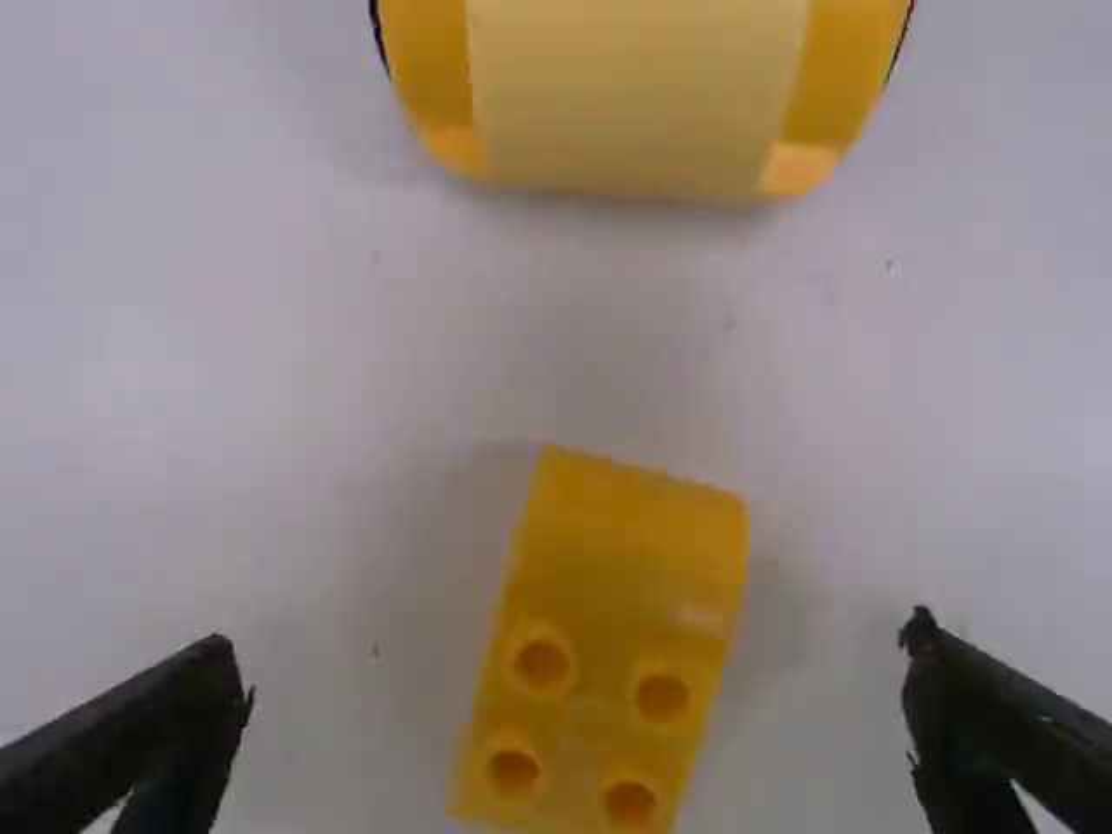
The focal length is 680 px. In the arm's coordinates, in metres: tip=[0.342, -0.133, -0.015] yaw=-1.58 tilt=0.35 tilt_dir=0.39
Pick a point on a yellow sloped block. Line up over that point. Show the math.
Yellow sloped block: at (608, 643)
Spot straight below the gripper: (574, 669)
Gap right in the image ~ 0.006 m
Gap up in the image ~ 0.009 m
Image right, in the arm's axes = (cos(yaw), sin(yaw)) = (cos(-1.58), sin(-1.58)) = (-0.009, -1.000)
Image up, in the arm's axes = (-sin(yaw), cos(yaw)) = (1.000, -0.009)
Move = gap right * image right + gap up * image up = 0.006 * (-0.009, -1.000) + 0.009 * (1.000, -0.009) = (0.009, -0.006) m
New position = tip + move = (0.342, -0.133) + (0.009, -0.006) = (0.351, -0.139) m
Length of the move = sqrt(0.009**2 + (-0.006)**2) = 0.011 m
Lined up to begin with (within 0.02 m)? 0.011 < 0.02, so yes
